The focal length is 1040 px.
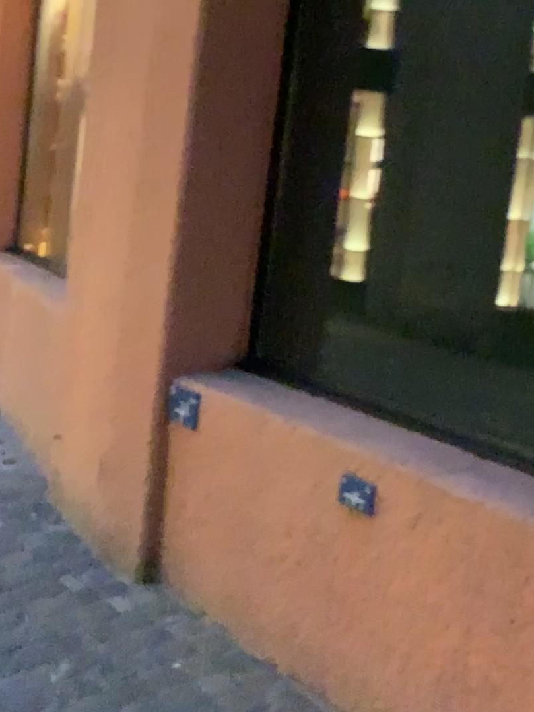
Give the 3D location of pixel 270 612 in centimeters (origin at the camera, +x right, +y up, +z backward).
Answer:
(1, -67, -278)

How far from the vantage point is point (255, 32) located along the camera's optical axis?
304 centimetres

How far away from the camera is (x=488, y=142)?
2.53 meters

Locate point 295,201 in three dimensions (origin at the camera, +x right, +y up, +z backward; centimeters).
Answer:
(9, 47, -312)

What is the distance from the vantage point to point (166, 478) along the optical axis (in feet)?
10.3

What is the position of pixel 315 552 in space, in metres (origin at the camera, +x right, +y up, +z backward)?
(0.12, -0.49, -2.62)

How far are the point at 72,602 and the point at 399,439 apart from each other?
1127 millimetres

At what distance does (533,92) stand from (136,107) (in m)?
1.28

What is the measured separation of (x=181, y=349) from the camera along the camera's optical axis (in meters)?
3.14

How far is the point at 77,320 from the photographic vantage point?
3523 millimetres

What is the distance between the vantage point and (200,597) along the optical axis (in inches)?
119

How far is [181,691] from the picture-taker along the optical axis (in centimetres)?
261

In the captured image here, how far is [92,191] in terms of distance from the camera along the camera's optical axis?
11.1 feet

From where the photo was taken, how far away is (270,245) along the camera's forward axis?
320 centimetres

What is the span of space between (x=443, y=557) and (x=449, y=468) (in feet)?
0.67
